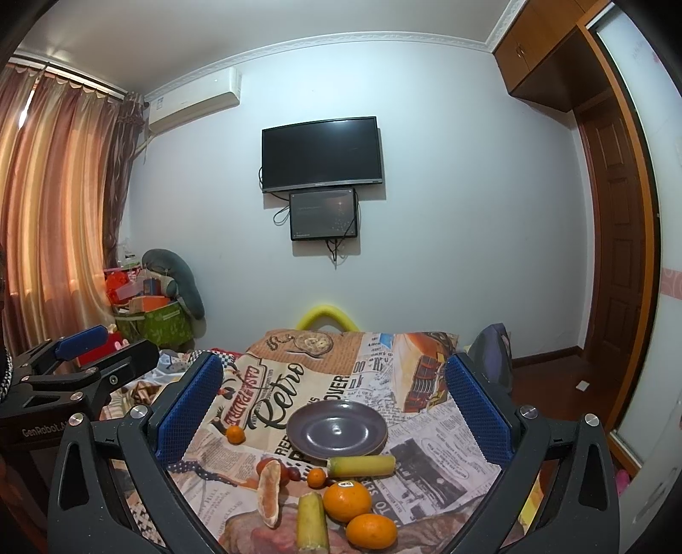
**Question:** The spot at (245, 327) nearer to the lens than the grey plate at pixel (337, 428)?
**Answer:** No.

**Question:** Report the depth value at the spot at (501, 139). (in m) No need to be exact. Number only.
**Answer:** 1.3

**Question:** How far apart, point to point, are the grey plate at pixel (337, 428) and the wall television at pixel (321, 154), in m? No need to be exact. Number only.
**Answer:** 1.4

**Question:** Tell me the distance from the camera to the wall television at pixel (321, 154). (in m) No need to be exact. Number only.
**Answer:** 1.4

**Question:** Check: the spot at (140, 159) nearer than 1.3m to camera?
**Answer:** No.

